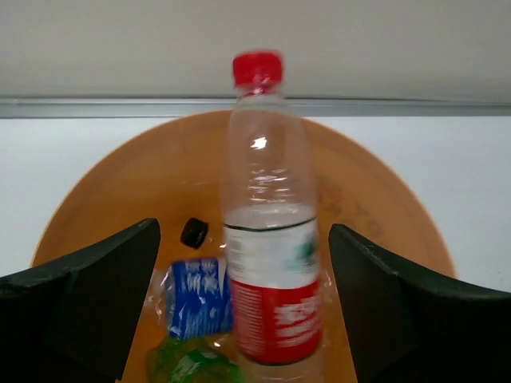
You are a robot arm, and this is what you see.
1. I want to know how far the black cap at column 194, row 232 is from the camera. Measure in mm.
326 mm
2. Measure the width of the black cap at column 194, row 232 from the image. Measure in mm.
24 mm
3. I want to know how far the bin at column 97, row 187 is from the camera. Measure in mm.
201 mm
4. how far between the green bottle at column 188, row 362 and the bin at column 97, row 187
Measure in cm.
15 cm
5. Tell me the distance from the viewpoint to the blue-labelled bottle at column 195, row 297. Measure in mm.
263 mm
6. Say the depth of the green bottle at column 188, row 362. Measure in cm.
25 cm
